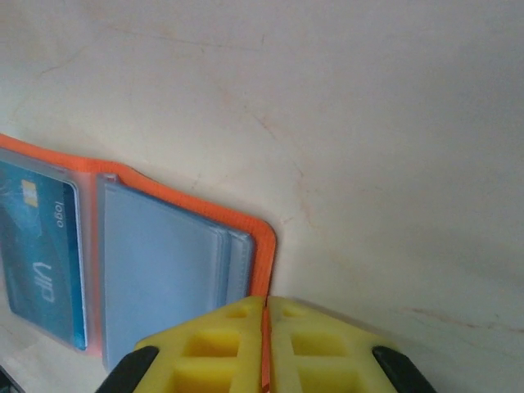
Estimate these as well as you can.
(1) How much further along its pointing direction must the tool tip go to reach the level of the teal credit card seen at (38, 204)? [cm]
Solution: Approximately 4.8cm
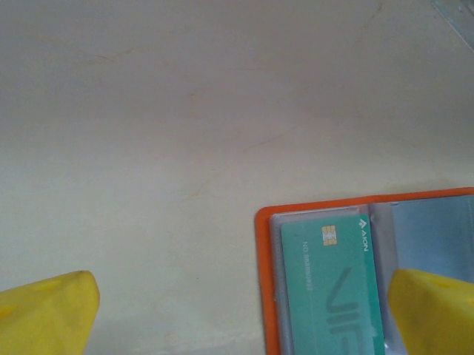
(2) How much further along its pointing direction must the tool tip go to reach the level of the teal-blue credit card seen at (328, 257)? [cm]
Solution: Approximately 6.2cm
